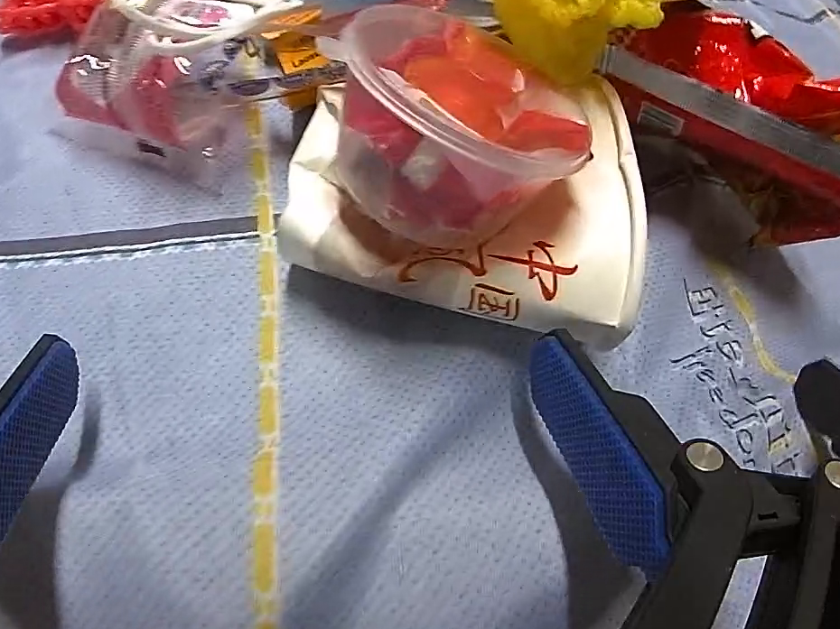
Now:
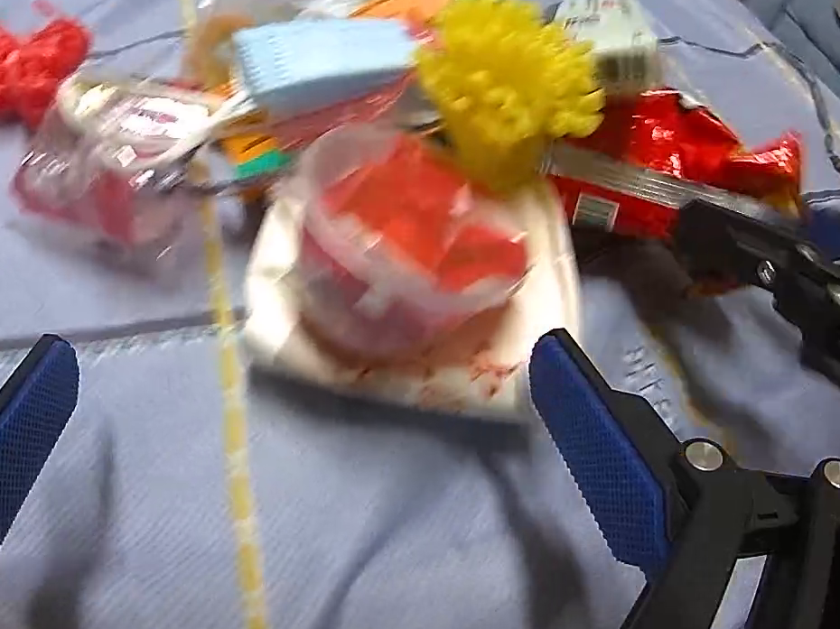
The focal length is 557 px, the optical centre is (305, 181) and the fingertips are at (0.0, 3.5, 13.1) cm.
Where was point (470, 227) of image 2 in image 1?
[528, 112]
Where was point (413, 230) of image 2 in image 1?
[466, 102]
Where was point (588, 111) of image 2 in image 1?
[649, 1]
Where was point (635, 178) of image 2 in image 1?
[700, 98]
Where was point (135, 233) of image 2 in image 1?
[178, 132]
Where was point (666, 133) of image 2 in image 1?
[732, 60]
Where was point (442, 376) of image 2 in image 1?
[495, 273]
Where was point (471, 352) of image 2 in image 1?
[529, 248]
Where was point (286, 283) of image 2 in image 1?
[329, 175]
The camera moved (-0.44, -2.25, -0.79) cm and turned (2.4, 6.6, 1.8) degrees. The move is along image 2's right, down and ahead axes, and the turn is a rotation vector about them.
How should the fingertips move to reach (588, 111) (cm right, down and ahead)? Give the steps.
Same point in image 1: (649, 1)
Lens distortion: too large to triangulate
Depth ~ 12.7 cm
Right of the camera ~ 7.1 cm
Down from the camera ~ -1.8 cm
From the fingertips = (right, down, depth) - fingertips = (7.1, -1.8, 12.7) - (0.0, 3.5, 13.1) = (7.1, -5.3, -0.4) cm
Would closing now pinch that exact spot? no
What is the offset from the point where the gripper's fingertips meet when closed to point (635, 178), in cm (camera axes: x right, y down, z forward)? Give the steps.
Same point in image 1: (700, 98)
Lens distortion: too large to triangulate
Depth ~ 15.1 cm
Right of the camera ~ 10.2 cm
Down from the camera ~ -0.1 cm
From the fingertips = (right, down, depth) - fingertips = (10.2, -0.1, 15.1) - (0.0, 3.5, 13.1) = (10.2, -3.6, 2.0) cm
Would closing now pinch that exact spot? no
